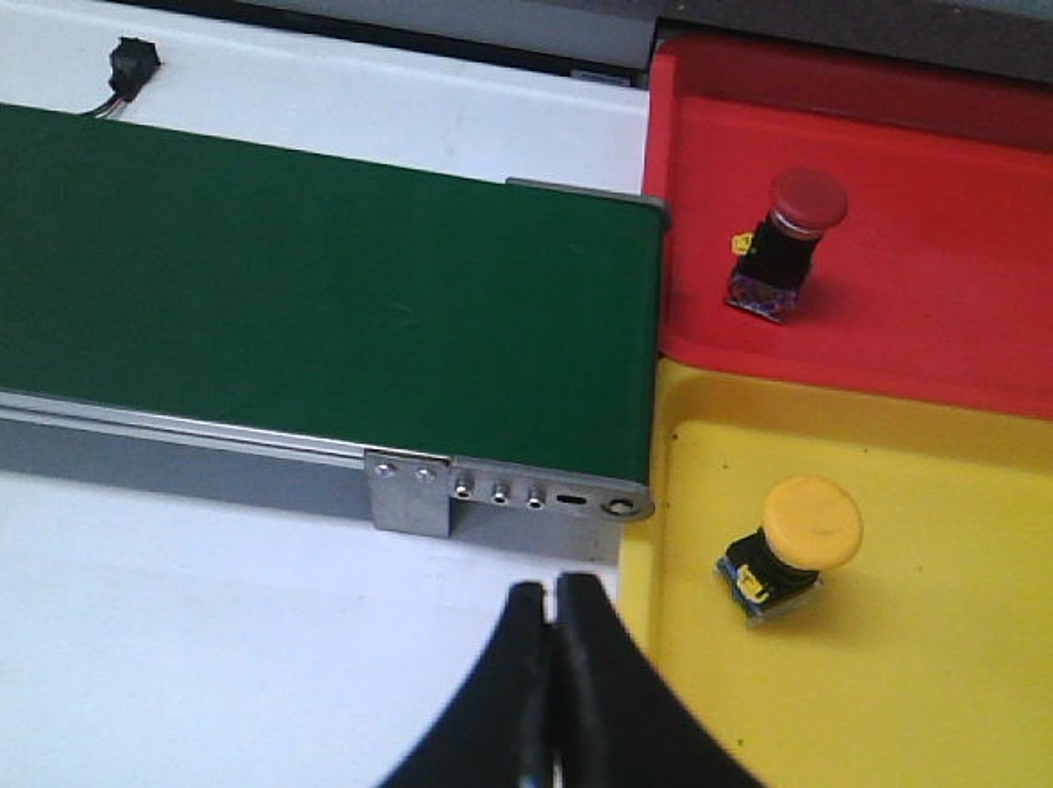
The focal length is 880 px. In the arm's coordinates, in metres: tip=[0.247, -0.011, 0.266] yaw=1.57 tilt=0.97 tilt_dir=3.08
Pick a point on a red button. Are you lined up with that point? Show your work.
Red button: pixel (809, 197)
Where the gripper would land if lowered straight down: below the picture
Gap right in the picture: about 0.131 m
Gap up in the picture: about 0.277 m
Picture right, in the arm's axes = (cos(yaw), sin(yaw)) = (cos(1.57), sin(1.57)) = (0.001, 1.000)
Picture up, in the arm's axes = (-sin(yaw), cos(yaw)) = (-1.000, 0.001)
Move = gap right * picture right + gap up * picture up = 0.131 * (0.001, 1.000) + 0.277 * (-1.000, 0.001) = (-0.277, 0.131) m
New position = tip + move = (0.247, -0.011) + (-0.277, 0.131) = (-0.030, 0.120) m
Distance to move = sqrt((-0.277)^2 + 0.131^2) = 0.306 m
Lined up (within 0.02 m)? 0.306 >= 0.02, so no
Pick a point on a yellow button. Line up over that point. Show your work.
Yellow button: pixel (812, 525)
Where the gripper would land if lowered straight down: below the picture
Gap right in the picture: about 0.106 m
Gap up in the picture: about 0.111 m
Picture right, in the arm's axes = (cos(yaw), sin(yaw)) = (cos(1.57), sin(1.57)) = (0.001, 1.000)
Picture up, in the arm's axes = (-sin(yaw), cos(yaw)) = (-1.000, 0.001)
Move = gap right * picture right + gap up * picture up = 0.106 * (0.001, 1.000) + 0.111 * (-1.000, 0.001) = (-0.111, 0.106) m
New position = tip + move = (0.247, -0.011) + (-0.111, 0.106) = (0.136, 0.095) m
Distance to move = sqrt((-0.111)^2 + 0.106^2) = 0.153 m
Lined up to begin with (within 0.02 m)? 0.153 >= 0.02, so no
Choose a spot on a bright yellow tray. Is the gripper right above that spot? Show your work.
Bright yellow tray: pixel (932, 708)
Where the gripper would land if lowered straight down: below the picture
Gap right in the picture: about 0.172 m
Gap up in the picture: about 0.068 m
Picture right, in the arm's axes = (cos(yaw), sin(yaw)) = (cos(1.57), sin(1.57)) = (0.001, 1.000)
Picture up, in the arm's axes = (-sin(yaw), cos(yaw)) = (-1.000, 0.001)
Move = gap right * picture right + gap up * picture up = 0.172 * (0.001, 1.000) + 0.068 * (-1.000, 0.001) = (-0.068, 0.172) m
New position = tip + move = (0.247, -0.011) + (-0.068, 0.172) = (0.179, 0.161) m
Distance to move = sqrt((-0.068)^2 + 0.172^2) = 0.185 m
Lined up (within 0.02 m)? 0.185 >= 0.02, so no
